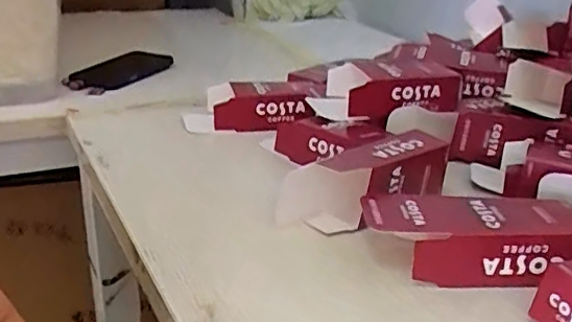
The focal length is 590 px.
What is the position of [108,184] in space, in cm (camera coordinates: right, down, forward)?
(-15.9, 2.1, 53.0)

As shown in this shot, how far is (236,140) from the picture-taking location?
657 millimetres

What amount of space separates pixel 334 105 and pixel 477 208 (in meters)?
0.238

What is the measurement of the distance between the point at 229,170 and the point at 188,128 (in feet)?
0.414

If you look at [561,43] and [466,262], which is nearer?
[466,262]

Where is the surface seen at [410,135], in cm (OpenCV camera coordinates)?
(11.0, -2.2, 52.0)

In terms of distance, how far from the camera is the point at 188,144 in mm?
646

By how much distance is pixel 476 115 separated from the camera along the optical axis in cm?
62.5

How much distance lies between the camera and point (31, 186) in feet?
2.875

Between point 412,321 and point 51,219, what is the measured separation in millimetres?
657

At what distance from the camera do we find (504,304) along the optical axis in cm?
39.8

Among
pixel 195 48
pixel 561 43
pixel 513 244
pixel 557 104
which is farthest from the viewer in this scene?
pixel 195 48

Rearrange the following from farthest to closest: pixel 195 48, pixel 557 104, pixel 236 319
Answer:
pixel 195 48, pixel 557 104, pixel 236 319

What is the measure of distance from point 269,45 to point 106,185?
68.5 cm

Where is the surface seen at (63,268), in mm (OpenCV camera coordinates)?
(-334, 161, 888)

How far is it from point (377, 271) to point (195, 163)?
0.793 feet

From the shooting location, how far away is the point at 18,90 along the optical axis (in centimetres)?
72.6

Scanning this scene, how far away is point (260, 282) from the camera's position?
1.333ft

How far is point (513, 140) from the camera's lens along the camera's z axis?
0.602 metres

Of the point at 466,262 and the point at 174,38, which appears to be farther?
the point at 174,38

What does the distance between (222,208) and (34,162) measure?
314 mm

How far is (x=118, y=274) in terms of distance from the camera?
0.737 meters

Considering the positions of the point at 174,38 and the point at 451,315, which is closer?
the point at 451,315
